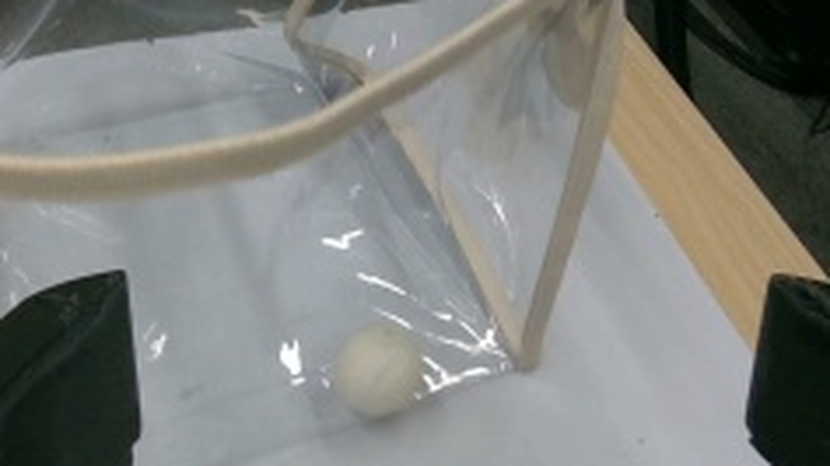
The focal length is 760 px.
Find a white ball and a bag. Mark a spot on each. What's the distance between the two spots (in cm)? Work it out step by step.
White ball: pixel (379, 362), depth ≈ 35.7 cm
Bag: pixel (285, 131), depth ≈ 15.4 cm
Difference in the image plane ≈ 7.5 cm
Depth difference = 35.7 − 15.4 = 20.3 cm
Distance = √(difference in the image plane² + depth difference²) = √(7.5² + 20.3²) = 21.6 cm
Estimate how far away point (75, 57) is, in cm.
43.7
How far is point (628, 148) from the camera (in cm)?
48.5
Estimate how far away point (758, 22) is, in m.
1.471
